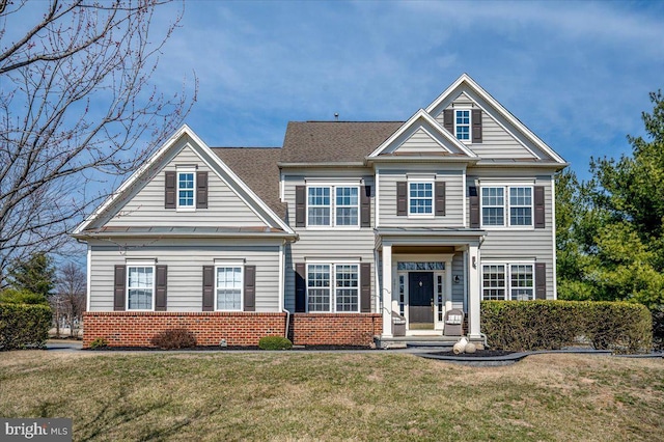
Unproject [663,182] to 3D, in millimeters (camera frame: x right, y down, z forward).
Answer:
(12789, -1501, 25141)

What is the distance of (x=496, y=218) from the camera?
75.8 ft

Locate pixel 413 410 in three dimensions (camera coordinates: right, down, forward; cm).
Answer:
(159, 369, 1270)

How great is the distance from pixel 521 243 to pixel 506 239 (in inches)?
20.7

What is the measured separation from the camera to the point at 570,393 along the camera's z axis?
45.8 ft

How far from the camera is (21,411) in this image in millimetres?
12859

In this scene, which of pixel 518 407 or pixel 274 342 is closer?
pixel 518 407

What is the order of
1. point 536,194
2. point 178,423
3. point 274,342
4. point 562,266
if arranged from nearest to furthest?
point 178,423, point 274,342, point 536,194, point 562,266

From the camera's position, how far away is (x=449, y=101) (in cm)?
2358

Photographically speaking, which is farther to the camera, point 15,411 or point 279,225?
point 279,225

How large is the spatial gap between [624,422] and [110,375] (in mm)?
10949

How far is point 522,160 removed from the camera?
23.2 m

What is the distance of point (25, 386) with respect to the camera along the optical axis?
14.3 m

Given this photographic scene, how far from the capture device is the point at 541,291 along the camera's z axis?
22828 millimetres

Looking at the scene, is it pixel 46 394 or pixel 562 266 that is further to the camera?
pixel 562 266

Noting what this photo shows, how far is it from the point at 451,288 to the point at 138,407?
12562mm

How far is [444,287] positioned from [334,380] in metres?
9.35

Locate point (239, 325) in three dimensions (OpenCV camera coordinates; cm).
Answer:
(-289, 325, 2028)

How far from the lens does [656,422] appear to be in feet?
41.7

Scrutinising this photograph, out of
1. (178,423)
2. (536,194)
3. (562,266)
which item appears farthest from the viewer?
(562,266)

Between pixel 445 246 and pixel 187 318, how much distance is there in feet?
29.2

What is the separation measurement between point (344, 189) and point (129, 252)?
7.64 meters

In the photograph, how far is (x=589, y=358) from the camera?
54.9 ft
